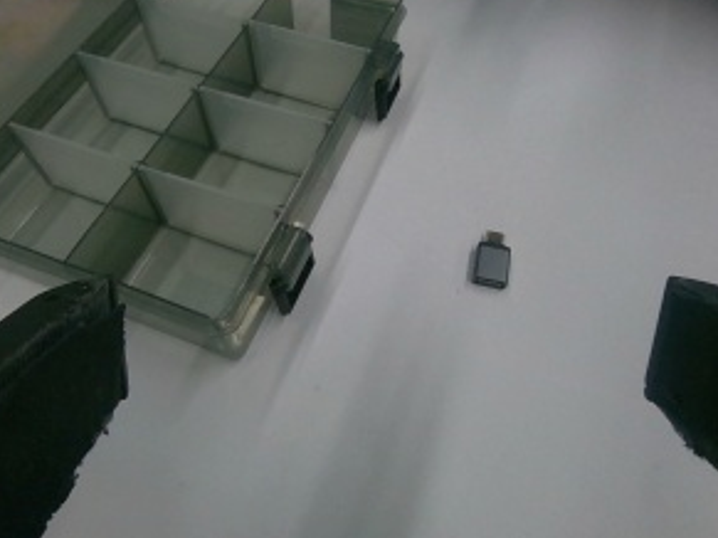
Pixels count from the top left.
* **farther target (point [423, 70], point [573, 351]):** point [423, 70]
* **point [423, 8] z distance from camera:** 32.8 cm
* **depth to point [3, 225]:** 23.9 cm
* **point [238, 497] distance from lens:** 19.0 cm
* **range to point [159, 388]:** 20.8 cm
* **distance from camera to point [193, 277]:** 22.9 cm
